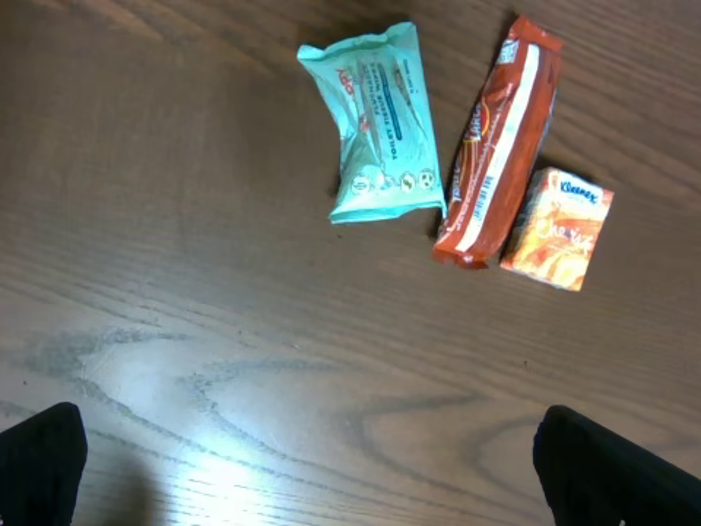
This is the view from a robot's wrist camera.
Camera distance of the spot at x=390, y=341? That's 34.9 centimeters.
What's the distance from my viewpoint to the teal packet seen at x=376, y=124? The teal packet seen at x=376, y=124 sits about 28.9 centimeters away.
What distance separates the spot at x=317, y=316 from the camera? The depth is 33.4 centimeters.
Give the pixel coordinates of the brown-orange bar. x=497, y=146
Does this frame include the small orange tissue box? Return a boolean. True
